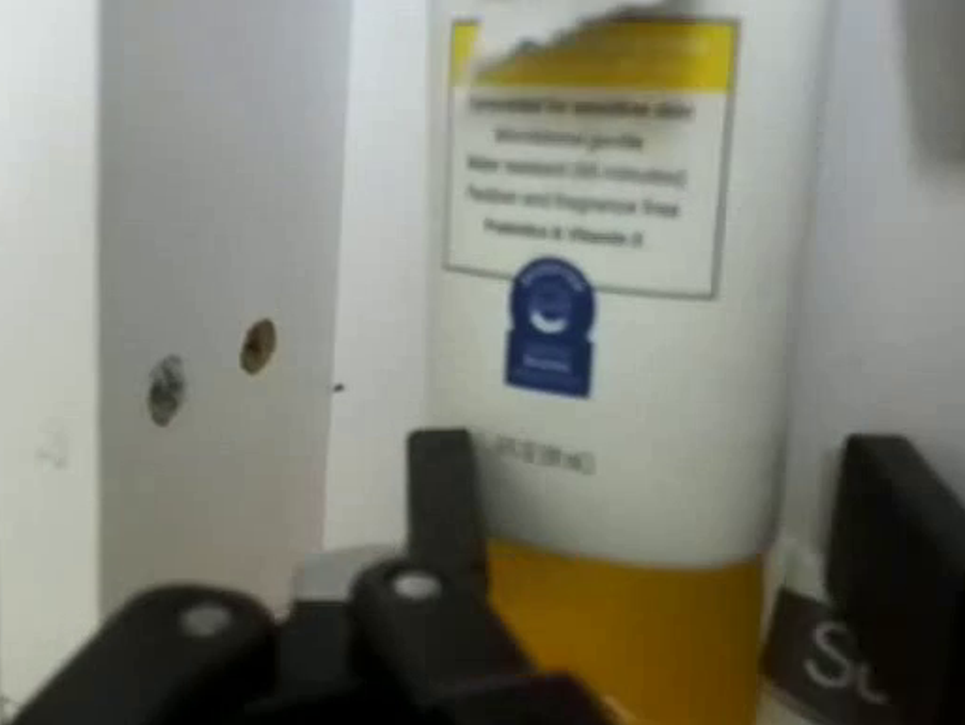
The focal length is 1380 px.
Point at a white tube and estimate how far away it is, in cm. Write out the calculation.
Location: (629, 144)
Endpoints: (434, 188), (806, 230)
Size in the image = √((806 - 434)² + (230 - 188)²) = 374 px
Actual size ≈ 4.3 cm
Distance = focal length × actual size / size in the image = 1380 × 4.3 / 374 = 15.9 cm
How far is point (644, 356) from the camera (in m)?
0.158
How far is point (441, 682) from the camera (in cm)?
10.6
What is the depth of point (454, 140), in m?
0.163
